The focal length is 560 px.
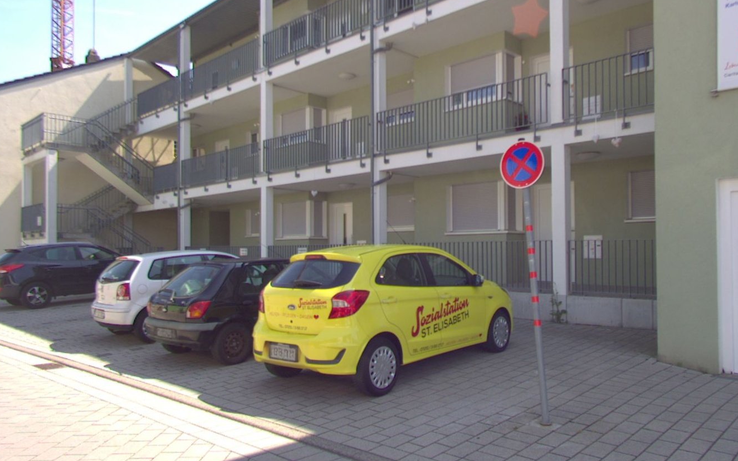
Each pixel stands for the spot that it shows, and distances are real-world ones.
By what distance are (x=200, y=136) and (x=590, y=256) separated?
17.1 meters

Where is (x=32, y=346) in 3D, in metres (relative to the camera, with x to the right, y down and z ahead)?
(-5.93, 1.99, 10.24)

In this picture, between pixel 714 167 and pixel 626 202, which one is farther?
pixel 626 202

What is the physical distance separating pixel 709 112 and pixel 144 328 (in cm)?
772

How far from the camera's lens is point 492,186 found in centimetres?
1290

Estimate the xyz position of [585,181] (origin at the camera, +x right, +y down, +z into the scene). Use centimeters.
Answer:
(472, -105, 1180)

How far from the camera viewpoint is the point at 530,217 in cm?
1274

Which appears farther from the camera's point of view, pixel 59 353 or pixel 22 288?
pixel 22 288

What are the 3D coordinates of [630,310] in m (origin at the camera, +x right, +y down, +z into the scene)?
(4.28, 1.27, 8.79)

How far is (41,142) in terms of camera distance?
19.7 metres

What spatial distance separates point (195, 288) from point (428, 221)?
7.47 m

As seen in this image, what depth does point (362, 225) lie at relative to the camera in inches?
663

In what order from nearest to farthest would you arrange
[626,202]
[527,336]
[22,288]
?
[527,336], [626,202], [22,288]

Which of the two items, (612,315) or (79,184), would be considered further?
(79,184)

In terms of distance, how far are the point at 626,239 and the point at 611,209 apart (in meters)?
0.73

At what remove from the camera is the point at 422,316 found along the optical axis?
6.16 meters

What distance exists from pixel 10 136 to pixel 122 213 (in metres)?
4.66

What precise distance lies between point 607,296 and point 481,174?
4.20 metres

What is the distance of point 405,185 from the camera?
1506 cm

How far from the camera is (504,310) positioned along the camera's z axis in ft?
24.6

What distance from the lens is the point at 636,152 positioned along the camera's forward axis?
10.2 m

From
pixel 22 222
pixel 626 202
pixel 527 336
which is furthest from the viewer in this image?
pixel 22 222

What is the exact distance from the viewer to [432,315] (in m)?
6.30
